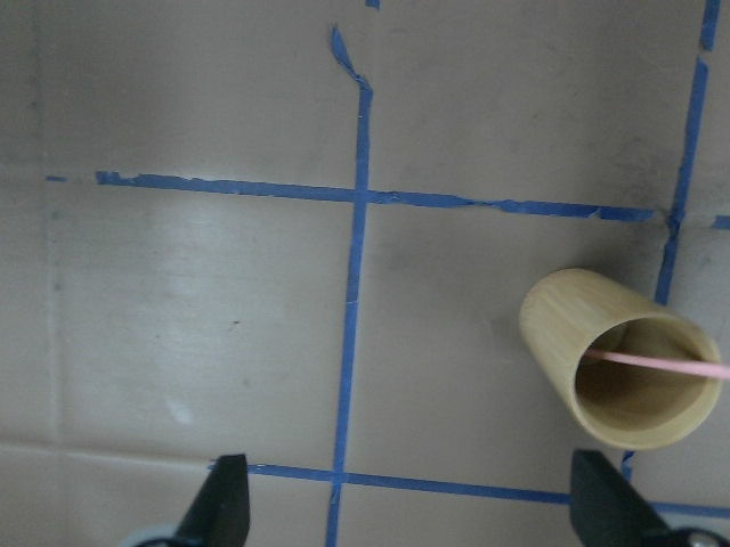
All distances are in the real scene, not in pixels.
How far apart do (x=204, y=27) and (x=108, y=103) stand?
0.10 meters

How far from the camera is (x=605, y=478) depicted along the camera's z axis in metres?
0.13

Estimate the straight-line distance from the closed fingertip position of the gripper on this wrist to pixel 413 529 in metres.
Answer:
0.34

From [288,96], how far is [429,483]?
33.8cm

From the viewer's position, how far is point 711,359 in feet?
0.95

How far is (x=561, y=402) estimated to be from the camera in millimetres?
431

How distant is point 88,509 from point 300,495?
0.643ft

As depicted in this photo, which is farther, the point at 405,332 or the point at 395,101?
the point at 405,332

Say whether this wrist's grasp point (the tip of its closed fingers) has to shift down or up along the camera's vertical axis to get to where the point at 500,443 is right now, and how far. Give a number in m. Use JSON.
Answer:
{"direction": "down", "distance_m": 0.085}

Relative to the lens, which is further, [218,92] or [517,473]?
[517,473]

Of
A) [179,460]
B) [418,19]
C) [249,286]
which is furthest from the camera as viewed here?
[179,460]

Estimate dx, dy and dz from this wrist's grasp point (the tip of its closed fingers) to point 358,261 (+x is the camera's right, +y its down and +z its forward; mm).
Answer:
(-21, -67, 257)

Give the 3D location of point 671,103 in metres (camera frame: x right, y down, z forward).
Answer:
(0.218, -0.122, 0.383)

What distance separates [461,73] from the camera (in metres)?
0.39

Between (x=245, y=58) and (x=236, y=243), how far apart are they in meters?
0.14

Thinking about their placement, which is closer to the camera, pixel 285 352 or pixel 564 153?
pixel 564 153

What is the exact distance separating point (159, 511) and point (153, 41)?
39.6cm

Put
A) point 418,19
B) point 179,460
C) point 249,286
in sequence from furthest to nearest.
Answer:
point 179,460 → point 249,286 → point 418,19

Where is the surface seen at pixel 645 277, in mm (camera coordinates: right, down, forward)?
(212, 6, 408)

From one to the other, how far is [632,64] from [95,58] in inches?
15.67

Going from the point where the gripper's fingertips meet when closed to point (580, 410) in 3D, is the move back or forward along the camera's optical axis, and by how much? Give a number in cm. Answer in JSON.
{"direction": "forward", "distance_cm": 13.7}

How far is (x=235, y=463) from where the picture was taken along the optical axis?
0.14 m

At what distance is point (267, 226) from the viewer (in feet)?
1.36

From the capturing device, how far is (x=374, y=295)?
16.60 inches

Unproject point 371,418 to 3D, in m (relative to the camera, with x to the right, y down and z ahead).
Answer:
(0.000, 0.125, 0.442)

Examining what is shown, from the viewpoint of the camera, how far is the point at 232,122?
402 mm

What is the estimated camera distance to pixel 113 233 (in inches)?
16.68
